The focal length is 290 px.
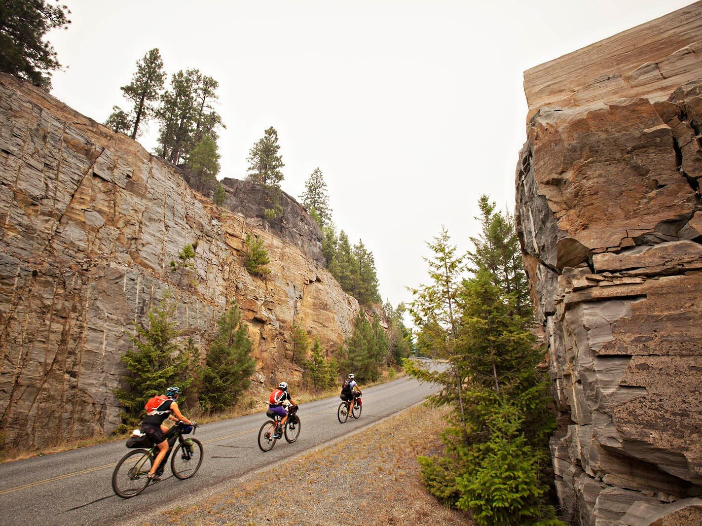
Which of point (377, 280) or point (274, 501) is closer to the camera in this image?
point (274, 501)

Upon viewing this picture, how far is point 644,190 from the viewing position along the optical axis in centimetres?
516

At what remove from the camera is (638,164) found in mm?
5285

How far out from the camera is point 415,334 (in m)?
7.88

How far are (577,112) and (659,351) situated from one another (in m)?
4.63

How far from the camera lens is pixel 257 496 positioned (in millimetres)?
5759

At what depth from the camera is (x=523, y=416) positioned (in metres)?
5.91

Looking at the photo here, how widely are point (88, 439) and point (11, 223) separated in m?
8.93

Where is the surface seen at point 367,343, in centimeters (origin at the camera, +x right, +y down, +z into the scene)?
(161, 861, 3101)

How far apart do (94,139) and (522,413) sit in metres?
23.9

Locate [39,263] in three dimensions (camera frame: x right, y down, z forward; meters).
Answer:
(-12.64, 0.03, 11.25)

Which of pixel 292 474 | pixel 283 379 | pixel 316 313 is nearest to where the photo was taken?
pixel 292 474

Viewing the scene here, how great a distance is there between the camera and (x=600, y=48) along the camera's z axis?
706 cm

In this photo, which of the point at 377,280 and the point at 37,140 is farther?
the point at 377,280

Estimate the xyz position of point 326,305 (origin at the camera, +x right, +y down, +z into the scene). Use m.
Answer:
(-2.86, 4.88, 32.90)

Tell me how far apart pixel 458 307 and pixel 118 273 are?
15.6m

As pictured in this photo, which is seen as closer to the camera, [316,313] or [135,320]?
[135,320]

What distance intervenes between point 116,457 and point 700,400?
12815mm

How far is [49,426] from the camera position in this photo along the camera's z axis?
32.3 ft

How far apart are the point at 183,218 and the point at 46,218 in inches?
341

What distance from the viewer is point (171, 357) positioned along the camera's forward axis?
14.3 metres

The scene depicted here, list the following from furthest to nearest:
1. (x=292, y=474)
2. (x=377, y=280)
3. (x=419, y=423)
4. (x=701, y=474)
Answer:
(x=377, y=280) → (x=419, y=423) → (x=292, y=474) → (x=701, y=474)

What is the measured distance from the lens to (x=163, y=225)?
731 inches
